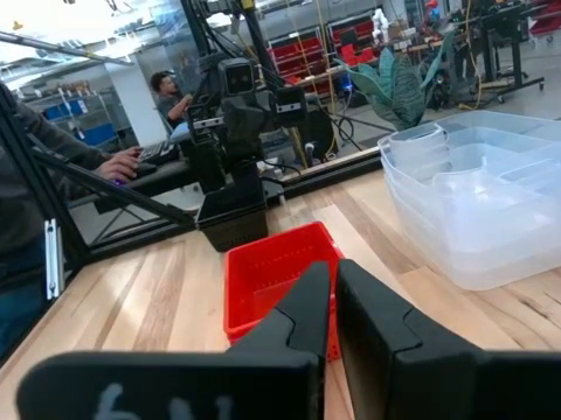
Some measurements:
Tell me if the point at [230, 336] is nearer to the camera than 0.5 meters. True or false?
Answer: True.
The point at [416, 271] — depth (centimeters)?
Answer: 41.7 centimeters, roughly.
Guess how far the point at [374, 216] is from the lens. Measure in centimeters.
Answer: I'd estimate 58.2 centimeters.
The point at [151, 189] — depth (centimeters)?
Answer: It's roughly 119.6 centimeters from the lens.
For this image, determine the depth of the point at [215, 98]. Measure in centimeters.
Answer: I'd estimate 61.2 centimeters.
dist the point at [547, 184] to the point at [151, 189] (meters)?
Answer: approx 1.082 meters
